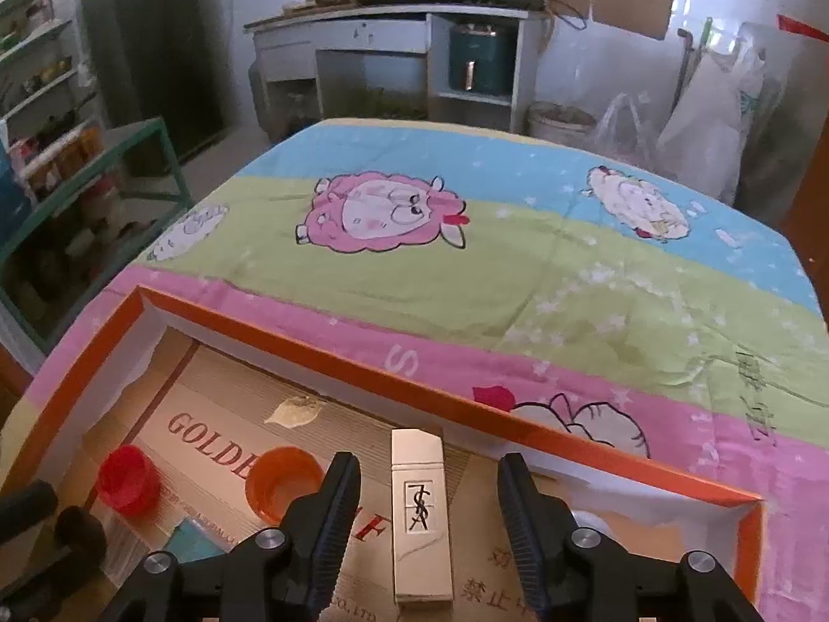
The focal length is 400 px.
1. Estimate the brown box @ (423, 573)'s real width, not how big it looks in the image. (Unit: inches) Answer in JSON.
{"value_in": 0.7}
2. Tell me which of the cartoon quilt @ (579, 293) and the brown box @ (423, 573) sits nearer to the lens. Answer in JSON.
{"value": "brown box"}
